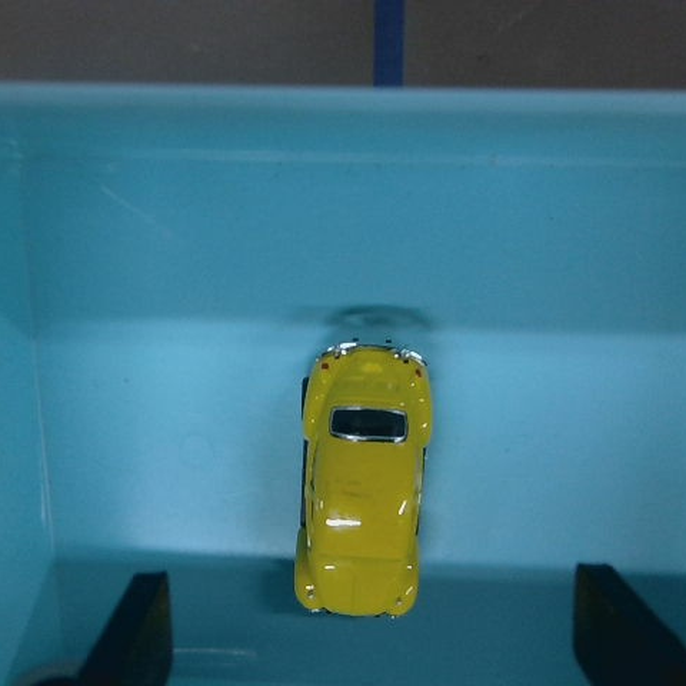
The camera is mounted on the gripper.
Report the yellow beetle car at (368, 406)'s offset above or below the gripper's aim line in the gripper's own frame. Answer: 0.030 m up.
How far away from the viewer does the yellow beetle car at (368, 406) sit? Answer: The camera is 0.218 m from the yellow beetle car at (368, 406).
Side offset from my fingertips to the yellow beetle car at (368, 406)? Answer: Something like 0.004 m right.
